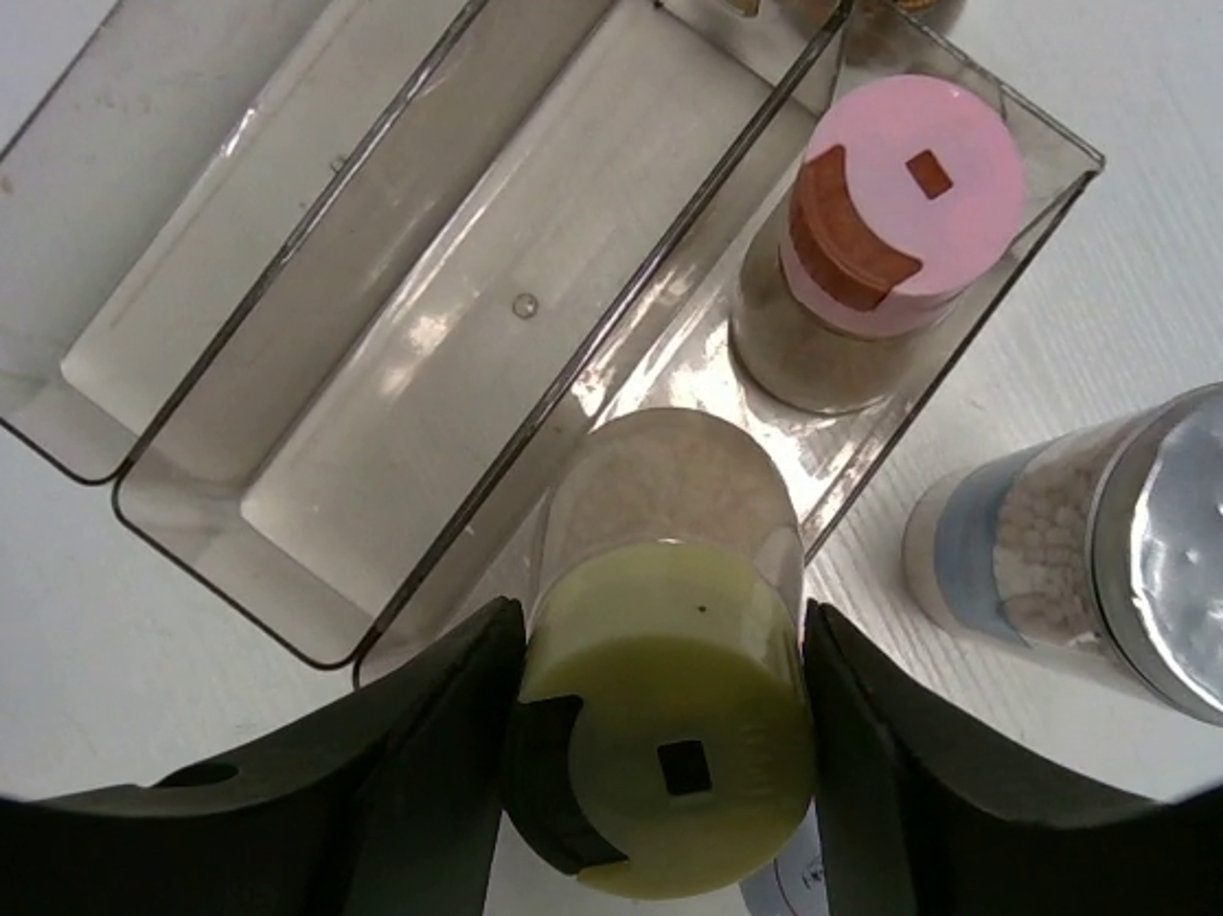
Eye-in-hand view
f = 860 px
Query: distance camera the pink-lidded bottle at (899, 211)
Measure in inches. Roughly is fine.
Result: The depth is 7 in.
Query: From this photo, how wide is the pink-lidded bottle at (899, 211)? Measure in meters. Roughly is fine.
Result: 0.04 m wide.
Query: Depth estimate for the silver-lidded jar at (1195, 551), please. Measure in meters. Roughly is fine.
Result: It's 0.13 m away.
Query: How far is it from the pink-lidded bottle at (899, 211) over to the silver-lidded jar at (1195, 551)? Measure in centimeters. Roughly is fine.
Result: roughly 9 cm
